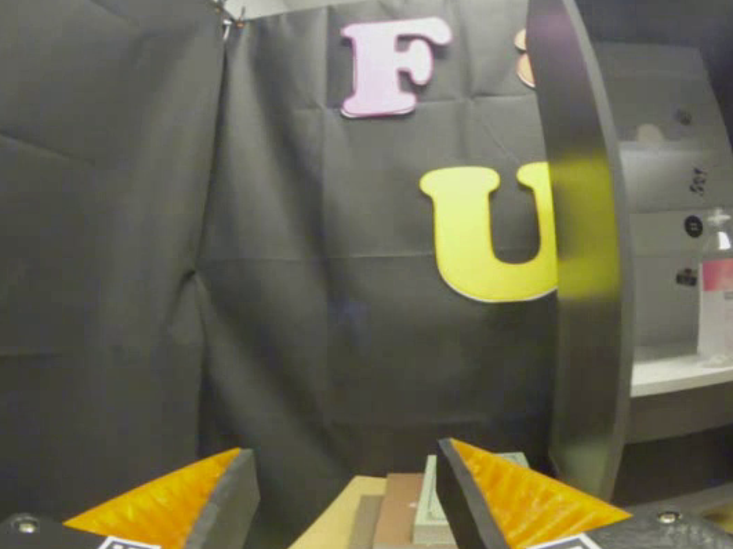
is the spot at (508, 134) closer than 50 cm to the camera No
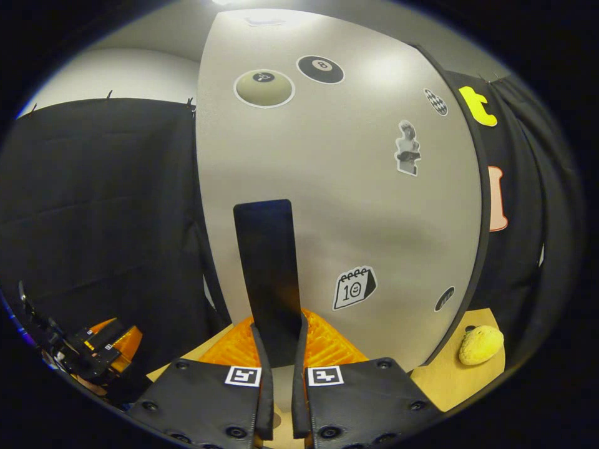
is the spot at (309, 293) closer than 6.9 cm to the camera No
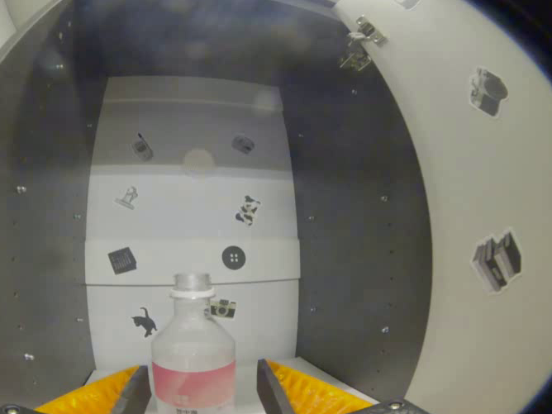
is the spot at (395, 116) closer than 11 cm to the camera No
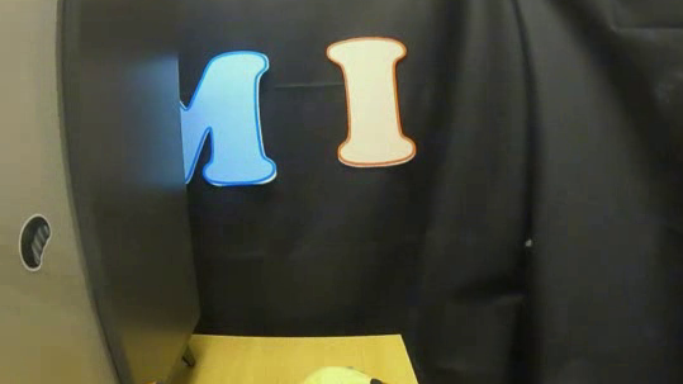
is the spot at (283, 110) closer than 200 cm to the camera Yes
